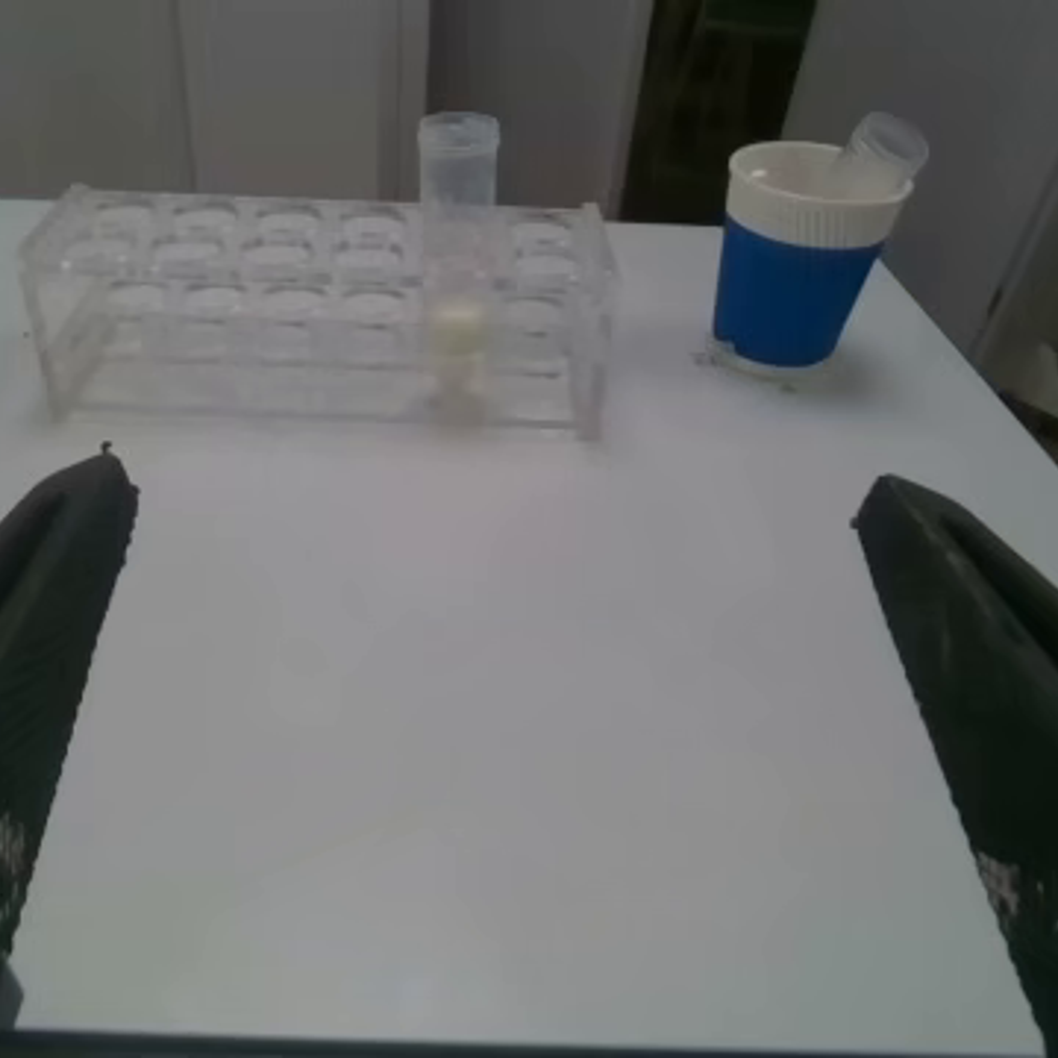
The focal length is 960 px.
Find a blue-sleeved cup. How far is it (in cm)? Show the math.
Location: (806, 236)
Endpoints: (735, 360), (834, 146)
Size in pixels = sqrt((834 - 735)**2 + (360 - 146)**2) = 236 px
Actual size ~ 10.6 cm
Distance from the camera = focal length * actual size / size in pixels = 960 * 10.6 / 236 = 43.1 cm
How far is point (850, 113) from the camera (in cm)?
141.8
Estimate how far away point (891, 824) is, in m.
0.269
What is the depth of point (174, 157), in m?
1.338
